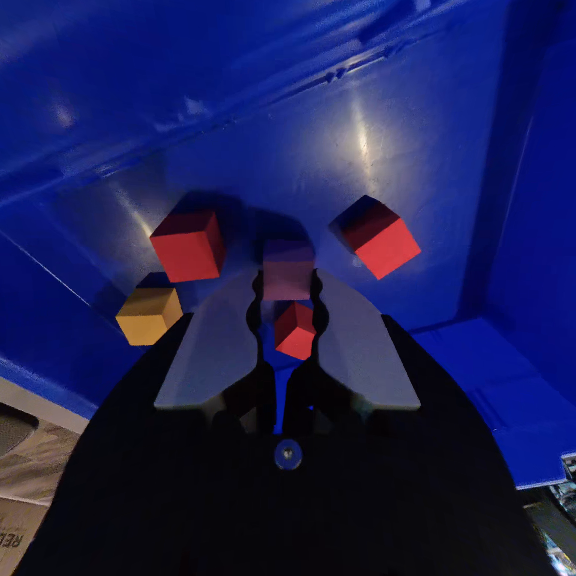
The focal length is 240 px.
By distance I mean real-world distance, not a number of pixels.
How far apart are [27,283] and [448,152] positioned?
0.23 metres

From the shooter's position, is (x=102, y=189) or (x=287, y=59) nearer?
(x=287, y=59)

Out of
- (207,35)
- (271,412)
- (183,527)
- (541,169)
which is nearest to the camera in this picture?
(183,527)

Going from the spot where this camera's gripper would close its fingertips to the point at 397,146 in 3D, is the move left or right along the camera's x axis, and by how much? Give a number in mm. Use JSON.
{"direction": "right", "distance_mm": 52}

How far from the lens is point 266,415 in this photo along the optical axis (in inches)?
7.11

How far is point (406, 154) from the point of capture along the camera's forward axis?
0.12m

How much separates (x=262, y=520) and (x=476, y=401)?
0.584 ft

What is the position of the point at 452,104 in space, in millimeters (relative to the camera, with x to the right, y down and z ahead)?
(72, -81, 106)

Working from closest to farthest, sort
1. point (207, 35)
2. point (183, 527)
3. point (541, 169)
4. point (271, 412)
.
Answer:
point (183, 527) < point (207, 35) < point (541, 169) < point (271, 412)

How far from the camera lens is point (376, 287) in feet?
0.55

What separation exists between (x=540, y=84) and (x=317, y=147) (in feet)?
0.32

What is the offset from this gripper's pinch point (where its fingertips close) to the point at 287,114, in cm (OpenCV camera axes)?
(0.0, -6.6, -4.1)

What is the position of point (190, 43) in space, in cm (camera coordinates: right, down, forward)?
(-3.6, -8.9, 8.8)

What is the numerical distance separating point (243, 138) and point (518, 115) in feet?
0.41

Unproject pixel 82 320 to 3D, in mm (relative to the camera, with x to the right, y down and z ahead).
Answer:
(-128, 20, 150)

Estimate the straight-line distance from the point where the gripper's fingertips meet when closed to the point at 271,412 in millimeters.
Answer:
115

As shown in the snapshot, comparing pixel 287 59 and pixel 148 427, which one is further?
pixel 287 59

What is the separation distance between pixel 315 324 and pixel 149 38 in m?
0.12

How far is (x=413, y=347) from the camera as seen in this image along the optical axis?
8.1 cm

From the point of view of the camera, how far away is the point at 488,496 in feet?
0.16

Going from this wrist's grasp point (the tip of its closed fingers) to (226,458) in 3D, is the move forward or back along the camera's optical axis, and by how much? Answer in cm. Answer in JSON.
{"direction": "back", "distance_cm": 9.6}

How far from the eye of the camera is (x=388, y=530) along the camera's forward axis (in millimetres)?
41

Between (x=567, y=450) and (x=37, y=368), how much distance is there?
287 mm

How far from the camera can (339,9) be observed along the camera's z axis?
0.09 meters

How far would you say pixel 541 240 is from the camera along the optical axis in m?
0.13

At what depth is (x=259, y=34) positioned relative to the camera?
88 millimetres

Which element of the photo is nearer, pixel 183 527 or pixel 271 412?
pixel 183 527
